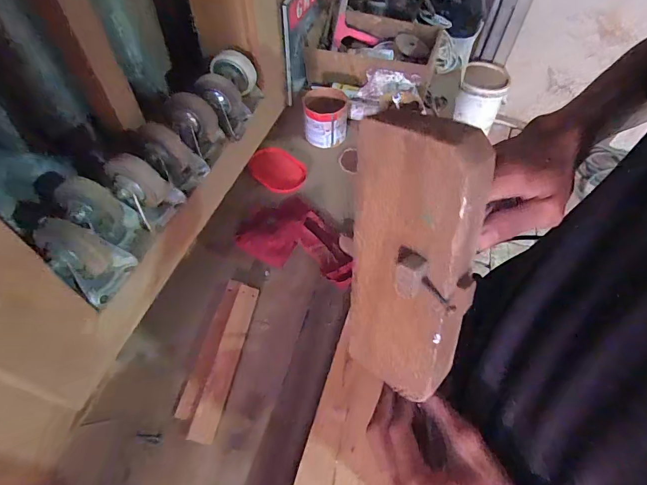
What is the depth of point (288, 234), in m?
0.721
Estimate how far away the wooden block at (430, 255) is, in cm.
24.3
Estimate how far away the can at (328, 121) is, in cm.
94.2
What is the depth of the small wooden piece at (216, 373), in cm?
60.8
